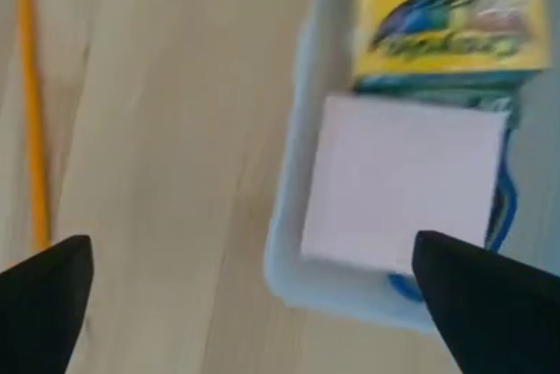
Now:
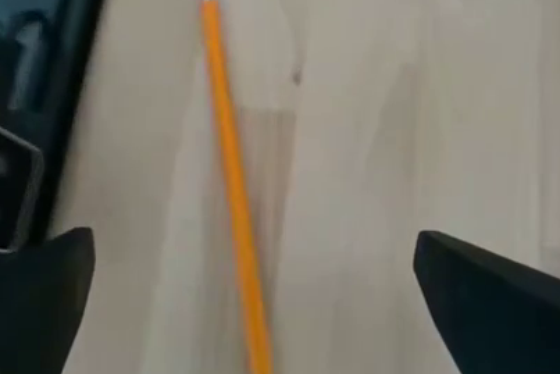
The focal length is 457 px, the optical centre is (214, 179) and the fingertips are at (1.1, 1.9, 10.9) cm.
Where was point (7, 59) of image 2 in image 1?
out of view
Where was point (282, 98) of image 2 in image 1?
[76, 67]
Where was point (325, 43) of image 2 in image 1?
[110, 26]
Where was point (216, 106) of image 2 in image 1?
[25, 83]
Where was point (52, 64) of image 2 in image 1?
out of view
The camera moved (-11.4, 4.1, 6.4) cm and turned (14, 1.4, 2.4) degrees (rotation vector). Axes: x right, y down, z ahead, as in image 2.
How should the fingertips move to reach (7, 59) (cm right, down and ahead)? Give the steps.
Same point in image 1: out of view, so can't triangulate
Depth by eye ≈ 18.3 cm
Right of the camera = (x − centre x) × depth / focal length = (7 − 214) × 18.3 / 457 = -8.3 cm
Down from the camera = (y − centre y) × depth / focal length = (59 − 179) × 18.3 / 457 = -4.8 cm
From the fingertips = (right, down, depth) − fingertips = (-8.3, -4.8, 18.3) − (1.1, 1.9, 10.9) = (-9.4, -6.7, 7.4) cm
Would the fingertips close on that exact spot? no
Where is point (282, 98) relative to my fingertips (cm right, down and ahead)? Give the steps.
Same point in image 1: (76, 67)
Lens distortion: small
Without the rotation = (76, 67) rotated by (-14, -1.4, -2.4) degrees = (65, 186)
Disparity in x = 65 − 282 = -217 px
Pixels from centre = 65 − 214 = -149 px
Depth = (focal length × move right − pixels from centre × move ahead) / disparity = (457 × (-11.4) − (-149) × 6.4) / (-217) = (-5209.8 − (-953.6)) / (-217) = -4256.2 / (-217) = 19.6 cm
Right of the camera = (x − centre x) × depth / focal length = (282 − 214) × 19.6 / 457 = 2.9 cm
Down from the camera = (y − centre y) × depth / focal length = (98 − 179) × 19.6 / 457 = -3.5 cm
From the fingertips = (right, down, depth) − fingertips = (2.9, -3.5, 19.6) − (1.1, 1.9, 10.9) = (1.8, -5.4, 8.7) cm
Would the fingertips close on that exact spot? no
